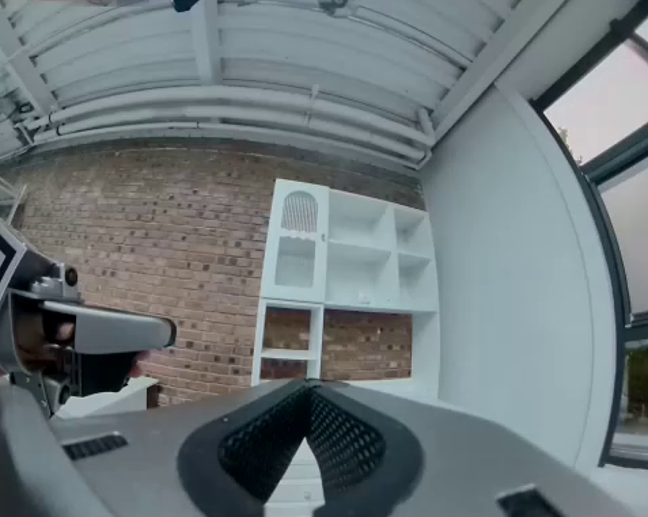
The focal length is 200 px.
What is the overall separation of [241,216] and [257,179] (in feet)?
1.081

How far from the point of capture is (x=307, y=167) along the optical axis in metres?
1.579

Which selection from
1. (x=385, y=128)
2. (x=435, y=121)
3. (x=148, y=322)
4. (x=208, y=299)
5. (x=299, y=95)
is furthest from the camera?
(x=435, y=121)

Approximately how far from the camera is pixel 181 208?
3.964 feet

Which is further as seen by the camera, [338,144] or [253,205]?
[338,144]

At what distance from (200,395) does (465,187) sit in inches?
87.61

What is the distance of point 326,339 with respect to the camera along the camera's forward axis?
1.207 metres

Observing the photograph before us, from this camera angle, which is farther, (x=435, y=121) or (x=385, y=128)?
(x=435, y=121)

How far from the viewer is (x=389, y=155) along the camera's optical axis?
1.639 meters

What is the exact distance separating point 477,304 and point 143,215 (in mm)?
2301

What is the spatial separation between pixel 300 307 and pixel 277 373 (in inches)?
18.77

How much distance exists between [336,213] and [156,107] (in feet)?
5.251

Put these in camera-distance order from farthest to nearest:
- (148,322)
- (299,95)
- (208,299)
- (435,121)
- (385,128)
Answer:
(435,121) → (385,128) → (299,95) → (208,299) → (148,322)

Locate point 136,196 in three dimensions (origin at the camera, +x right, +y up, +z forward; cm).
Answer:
(-135.7, 49.4, 113.7)

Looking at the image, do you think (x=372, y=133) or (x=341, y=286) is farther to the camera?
(x=372, y=133)

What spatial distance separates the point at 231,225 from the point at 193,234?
0.258 meters

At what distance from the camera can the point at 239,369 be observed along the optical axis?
1.020m

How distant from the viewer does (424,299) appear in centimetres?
120.7

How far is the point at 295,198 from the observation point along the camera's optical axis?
1084mm

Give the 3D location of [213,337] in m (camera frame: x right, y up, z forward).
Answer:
(-0.638, -0.454, 1.036)

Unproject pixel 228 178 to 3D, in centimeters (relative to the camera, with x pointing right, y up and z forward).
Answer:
(-68.6, 60.1, 137.2)

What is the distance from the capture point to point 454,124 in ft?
4.656

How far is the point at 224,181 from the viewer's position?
4.446ft
